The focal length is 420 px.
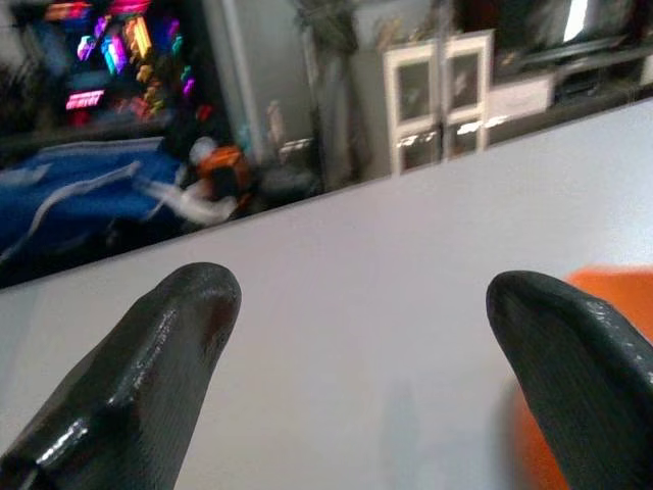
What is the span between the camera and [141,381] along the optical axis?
60 mm

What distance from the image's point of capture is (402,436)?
0.241 metres

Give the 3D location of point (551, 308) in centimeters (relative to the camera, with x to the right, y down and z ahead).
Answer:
(4.2, 1.2, 7.7)

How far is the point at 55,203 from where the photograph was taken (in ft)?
1.853

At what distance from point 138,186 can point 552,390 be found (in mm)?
658

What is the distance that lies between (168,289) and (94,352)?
18 mm

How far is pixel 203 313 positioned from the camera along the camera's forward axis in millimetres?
83

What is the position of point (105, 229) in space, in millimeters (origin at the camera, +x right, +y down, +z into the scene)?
(-338, -24, 622)

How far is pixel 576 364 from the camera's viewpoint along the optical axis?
0.070 metres

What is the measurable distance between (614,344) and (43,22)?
3.891ft

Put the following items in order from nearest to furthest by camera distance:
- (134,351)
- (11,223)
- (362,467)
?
1. (134,351)
2. (362,467)
3. (11,223)

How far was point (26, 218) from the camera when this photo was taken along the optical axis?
1.863ft

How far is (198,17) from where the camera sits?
97.9cm

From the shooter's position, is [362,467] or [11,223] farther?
[11,223]

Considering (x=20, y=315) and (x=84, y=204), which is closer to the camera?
(x=20, y=315)

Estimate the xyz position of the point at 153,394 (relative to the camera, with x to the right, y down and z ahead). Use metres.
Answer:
(-0.027, 0.023, 0.063)

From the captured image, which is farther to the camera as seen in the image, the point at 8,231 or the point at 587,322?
the point at 8,231

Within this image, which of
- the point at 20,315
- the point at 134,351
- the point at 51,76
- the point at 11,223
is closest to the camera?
the point at 134,351

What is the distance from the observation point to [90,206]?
0.586 m

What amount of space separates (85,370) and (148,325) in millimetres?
11

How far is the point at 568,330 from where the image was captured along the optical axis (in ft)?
0.236

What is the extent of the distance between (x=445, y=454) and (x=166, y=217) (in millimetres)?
562
